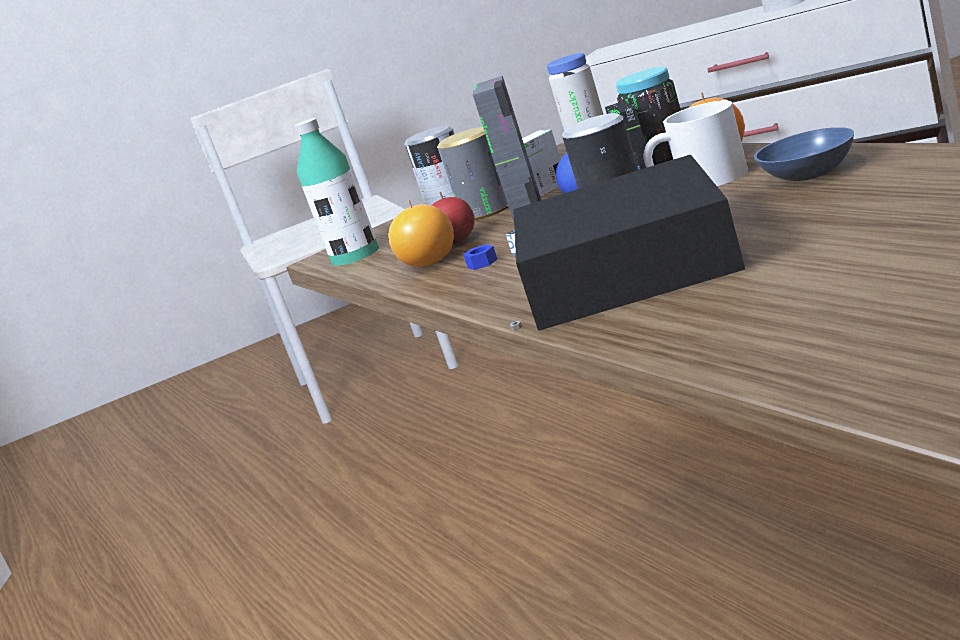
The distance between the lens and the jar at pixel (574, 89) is 1.6 m.
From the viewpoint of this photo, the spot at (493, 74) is 4.1 m away.
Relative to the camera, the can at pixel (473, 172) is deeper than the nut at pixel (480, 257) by 0.2 m.
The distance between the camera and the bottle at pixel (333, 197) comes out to 1.5 m.
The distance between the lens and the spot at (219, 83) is 3.8 m.
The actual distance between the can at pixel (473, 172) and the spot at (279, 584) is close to 1.2 m.
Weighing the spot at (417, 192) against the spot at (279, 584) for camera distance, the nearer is the spot at (279, 584).
